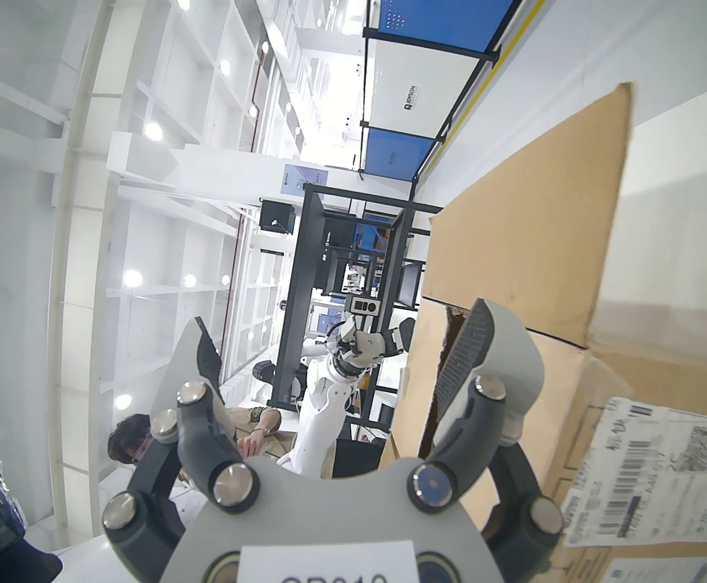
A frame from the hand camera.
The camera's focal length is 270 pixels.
Which is closer: the spot at 613,121, the box at 525,221?
A) the box at 525,221
B) the spot at 613,121
B
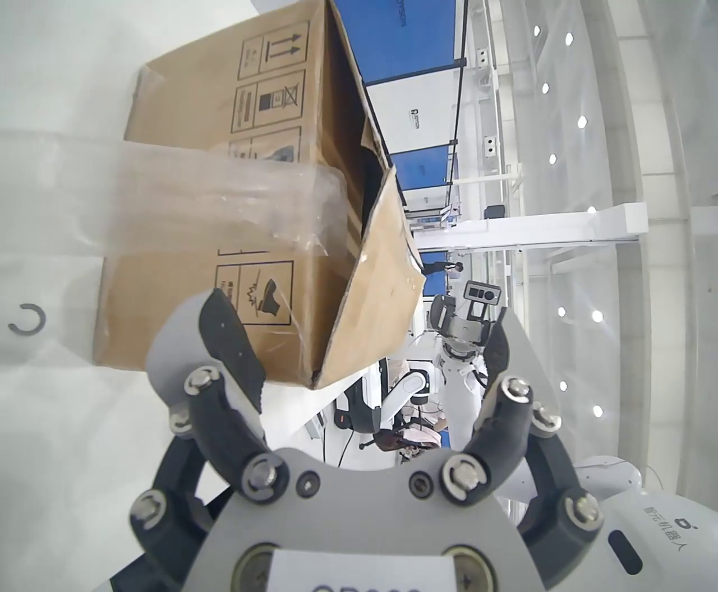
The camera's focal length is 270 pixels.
Which is closer: the spot at 613,512, the spot at 242,382?
A) the spot at 613,512
B) the spot at 242,382
B
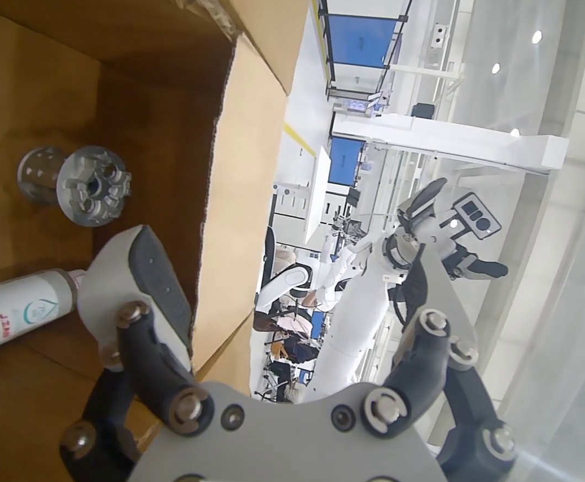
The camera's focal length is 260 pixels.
Which is closer: the spot at 267,296, the spot at 556,188?
A) the spot at 556,188
B) the spot at 267,296
B
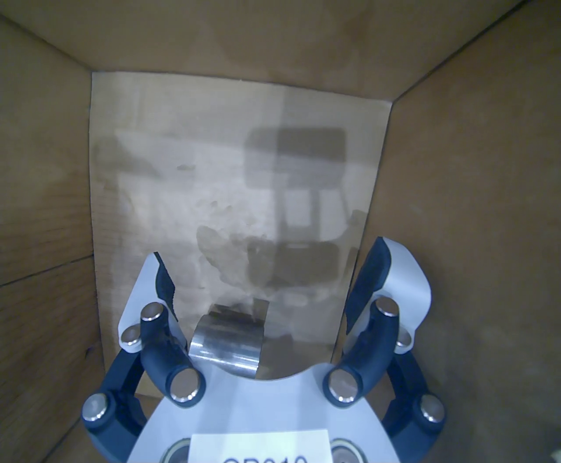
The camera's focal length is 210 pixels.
Which is closer: the spot at 111,432, the spot at 181,154?
A) the spot at 111,432
B) the spot at 181,154
A
